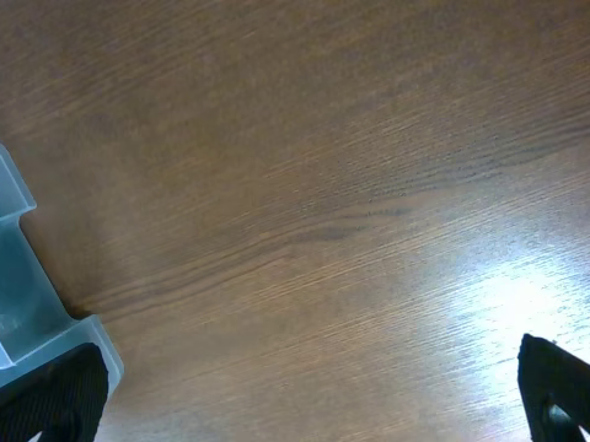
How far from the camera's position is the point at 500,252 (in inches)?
12.33

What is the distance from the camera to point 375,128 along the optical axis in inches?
11.84

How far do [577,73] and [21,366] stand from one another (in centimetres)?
43.8

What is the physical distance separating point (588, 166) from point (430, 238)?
12.6 cm

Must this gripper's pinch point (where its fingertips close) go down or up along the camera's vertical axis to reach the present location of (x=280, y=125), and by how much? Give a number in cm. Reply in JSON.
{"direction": "up", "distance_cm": 10.7}

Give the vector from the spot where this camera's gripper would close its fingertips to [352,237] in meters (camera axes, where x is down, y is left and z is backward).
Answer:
(-0.021, -0.046, -0.224)

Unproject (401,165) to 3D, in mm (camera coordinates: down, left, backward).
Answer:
(-43, -81, -305)

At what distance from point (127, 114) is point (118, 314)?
0.560 ft

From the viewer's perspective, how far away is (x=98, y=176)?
0.32m

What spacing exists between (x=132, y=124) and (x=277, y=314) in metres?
0.19

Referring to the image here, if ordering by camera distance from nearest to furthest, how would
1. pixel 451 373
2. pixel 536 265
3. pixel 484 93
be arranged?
pixel 484 93, pixel 536 265, pixel 451 373

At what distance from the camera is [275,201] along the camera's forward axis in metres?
0.32

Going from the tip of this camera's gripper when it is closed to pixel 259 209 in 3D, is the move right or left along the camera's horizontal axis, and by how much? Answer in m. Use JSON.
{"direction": "left", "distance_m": 0.028}

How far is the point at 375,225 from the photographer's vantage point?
316mm

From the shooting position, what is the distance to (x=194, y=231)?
0.33m

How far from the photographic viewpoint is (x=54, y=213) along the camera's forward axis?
33.2 cm

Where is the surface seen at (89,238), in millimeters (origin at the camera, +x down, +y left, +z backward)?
(15, 173, -334)

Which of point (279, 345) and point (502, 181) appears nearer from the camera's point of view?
point (502, 181)

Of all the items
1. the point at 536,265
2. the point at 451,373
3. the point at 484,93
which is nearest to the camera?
the point at 484,93

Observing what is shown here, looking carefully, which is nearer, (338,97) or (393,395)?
(338,97)

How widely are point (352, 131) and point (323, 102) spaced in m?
0.03

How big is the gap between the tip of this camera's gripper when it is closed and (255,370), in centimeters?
27.3

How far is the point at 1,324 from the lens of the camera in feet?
0.89

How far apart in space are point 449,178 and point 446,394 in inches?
7.31

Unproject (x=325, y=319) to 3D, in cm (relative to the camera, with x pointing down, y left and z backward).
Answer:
(8.3, -2.5, -33.5)

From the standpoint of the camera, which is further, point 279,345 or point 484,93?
point 279,345

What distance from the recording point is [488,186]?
30.3 cm
